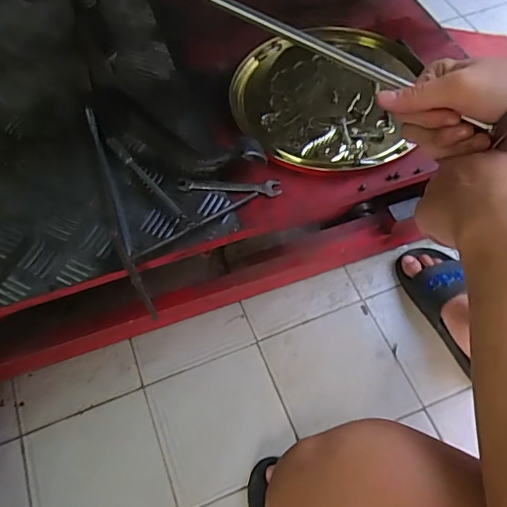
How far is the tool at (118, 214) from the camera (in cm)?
56.1
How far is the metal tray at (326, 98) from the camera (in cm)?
63.8
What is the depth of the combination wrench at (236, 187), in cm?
57.4
